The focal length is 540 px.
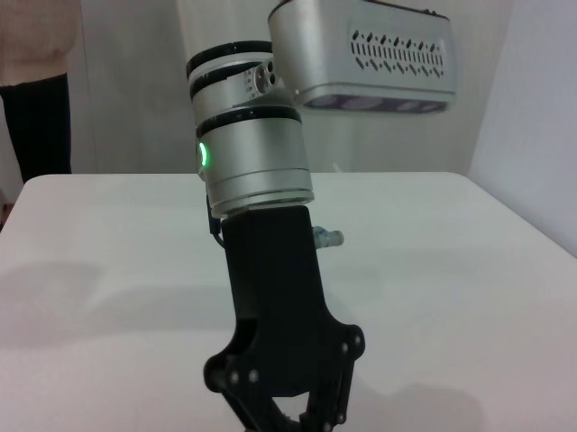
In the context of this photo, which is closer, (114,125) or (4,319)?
(4,319)

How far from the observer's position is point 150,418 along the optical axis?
13.44 inches

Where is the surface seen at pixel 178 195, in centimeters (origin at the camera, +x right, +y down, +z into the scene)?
(-13.5, -2.6, 63.3)

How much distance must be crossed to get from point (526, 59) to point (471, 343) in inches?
16.27

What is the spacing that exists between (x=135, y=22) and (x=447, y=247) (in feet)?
3.938

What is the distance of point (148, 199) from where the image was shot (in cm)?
61.5

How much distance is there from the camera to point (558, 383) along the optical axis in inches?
16.33

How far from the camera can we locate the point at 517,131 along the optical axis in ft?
2.316

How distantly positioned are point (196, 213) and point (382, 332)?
254 mm

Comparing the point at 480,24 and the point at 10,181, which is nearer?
the point at 480,24

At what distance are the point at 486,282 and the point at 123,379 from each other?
34.8 cm

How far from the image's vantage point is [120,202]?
601mm

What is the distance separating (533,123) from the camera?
678mm

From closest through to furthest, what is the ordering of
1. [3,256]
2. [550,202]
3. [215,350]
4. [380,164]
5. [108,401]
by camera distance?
[108,401]
[215,350]
[3,256]
[550,202]
[380,164]

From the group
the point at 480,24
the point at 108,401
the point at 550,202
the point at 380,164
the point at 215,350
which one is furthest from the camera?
the point at 380,164

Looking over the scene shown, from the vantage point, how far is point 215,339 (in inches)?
16.32

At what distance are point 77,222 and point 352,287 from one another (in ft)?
0.926

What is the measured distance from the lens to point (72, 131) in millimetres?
1633

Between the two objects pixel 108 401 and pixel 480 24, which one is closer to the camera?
pixel 108 401

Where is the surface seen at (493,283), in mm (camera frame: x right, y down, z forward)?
(194, 64, 537)

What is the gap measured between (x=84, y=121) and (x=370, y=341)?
1.416 metres

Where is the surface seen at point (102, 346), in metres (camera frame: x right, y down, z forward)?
(-0.138, 0.093, 0.395)

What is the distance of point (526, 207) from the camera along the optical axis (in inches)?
27.09
